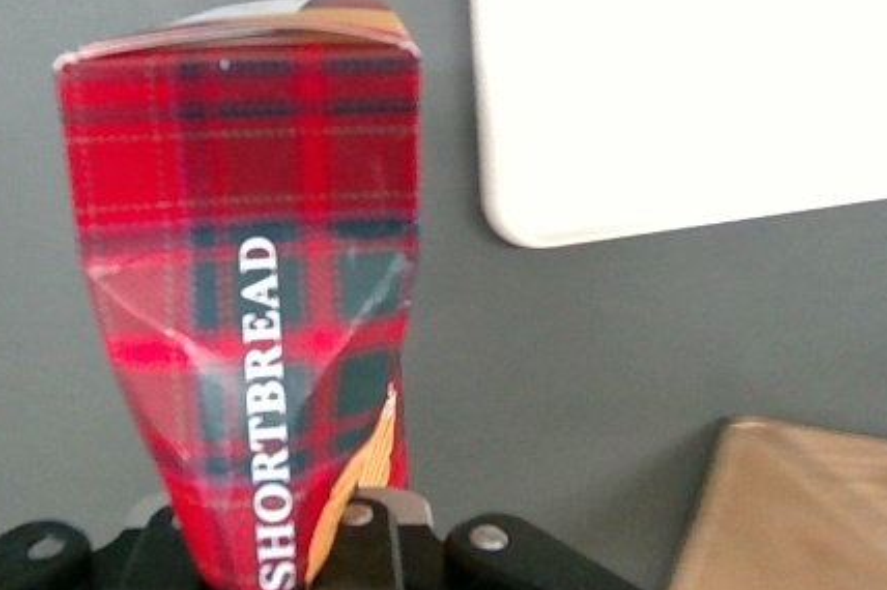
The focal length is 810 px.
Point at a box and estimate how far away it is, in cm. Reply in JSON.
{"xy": [245, 303], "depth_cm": 8.6}
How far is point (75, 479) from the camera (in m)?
0.491
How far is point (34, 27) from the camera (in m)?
0.424
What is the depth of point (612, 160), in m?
0.479
